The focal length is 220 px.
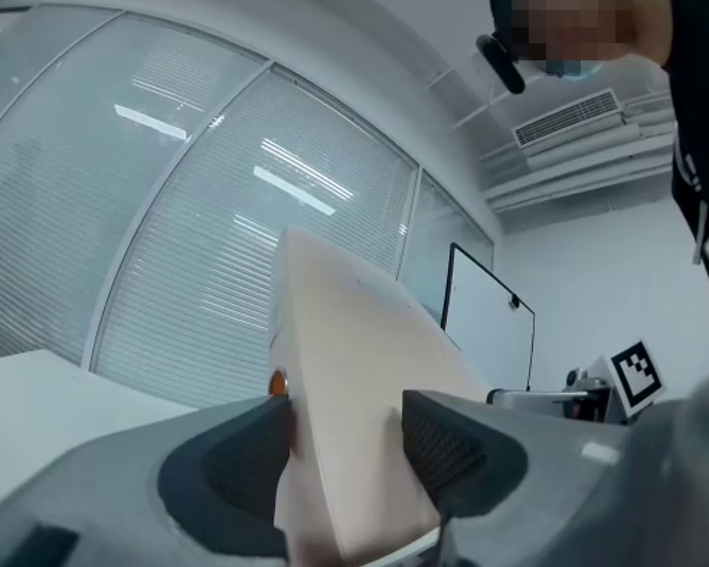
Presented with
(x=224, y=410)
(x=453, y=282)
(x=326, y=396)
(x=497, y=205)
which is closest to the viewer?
(x=224, y=410)

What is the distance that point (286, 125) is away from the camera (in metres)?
0.86

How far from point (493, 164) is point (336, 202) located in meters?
2.04

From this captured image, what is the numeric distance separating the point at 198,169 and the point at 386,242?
2.966ft

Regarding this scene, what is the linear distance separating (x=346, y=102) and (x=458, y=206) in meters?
1.08

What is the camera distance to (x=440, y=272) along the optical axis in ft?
4.36

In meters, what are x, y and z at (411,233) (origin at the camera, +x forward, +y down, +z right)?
(1.214, -0.287, 0.327)

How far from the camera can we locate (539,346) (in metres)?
1.38

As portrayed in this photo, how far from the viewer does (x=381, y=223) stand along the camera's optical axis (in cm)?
110.7

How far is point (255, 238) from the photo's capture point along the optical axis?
0.76 m

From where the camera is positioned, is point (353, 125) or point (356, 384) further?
point (353, 125)

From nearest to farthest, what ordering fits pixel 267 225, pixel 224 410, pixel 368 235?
pixel 224 410 < pixel 267 225 < pixel 368 235

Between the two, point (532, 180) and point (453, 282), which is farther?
point (532, 180)

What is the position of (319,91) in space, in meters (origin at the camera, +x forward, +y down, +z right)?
(0.960, -1.058, -0.187)

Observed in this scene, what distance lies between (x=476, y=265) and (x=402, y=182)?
2.148 feet

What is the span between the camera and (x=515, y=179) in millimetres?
1625

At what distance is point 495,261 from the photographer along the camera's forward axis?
5.870ft

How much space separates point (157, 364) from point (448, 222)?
69.06 inches

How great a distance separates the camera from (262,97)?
0.80 meters

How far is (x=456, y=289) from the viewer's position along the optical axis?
90.6cm

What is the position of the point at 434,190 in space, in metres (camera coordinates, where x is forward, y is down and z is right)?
(1.416, -0.653, 0.560)

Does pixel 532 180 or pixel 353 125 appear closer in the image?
pixel 353 125

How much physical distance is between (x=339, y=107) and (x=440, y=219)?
94.4 centimetres
